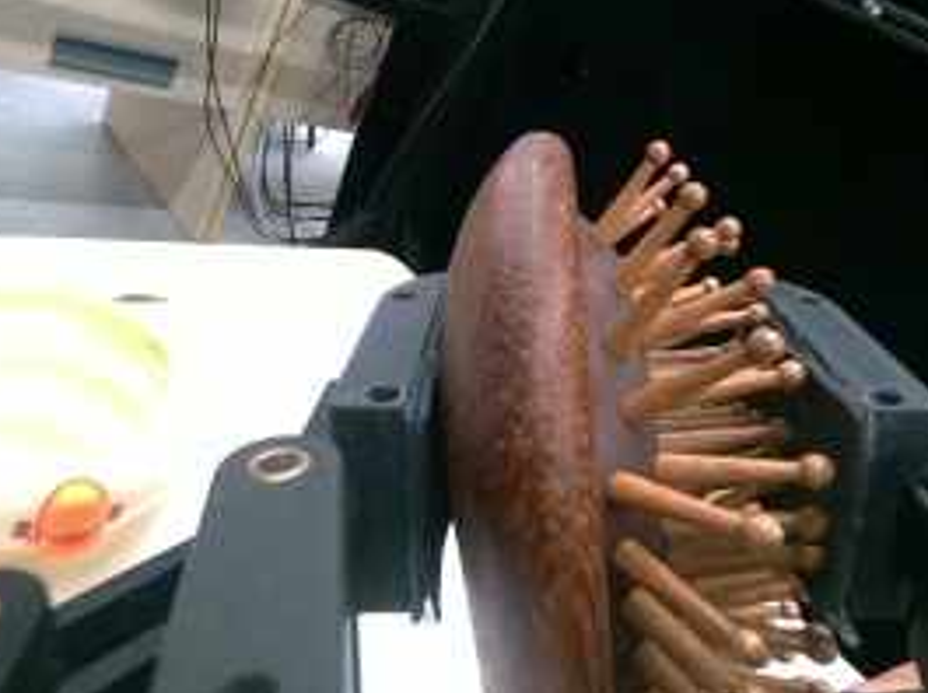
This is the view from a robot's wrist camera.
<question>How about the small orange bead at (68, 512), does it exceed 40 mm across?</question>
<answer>Nope</answer>
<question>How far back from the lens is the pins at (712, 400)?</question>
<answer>That's 92 mm.</answer>
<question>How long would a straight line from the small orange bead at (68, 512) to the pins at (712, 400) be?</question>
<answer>I'd say 185 mm.</answer>
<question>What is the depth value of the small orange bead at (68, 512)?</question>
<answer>Somewhere near 200 mm.</answer>
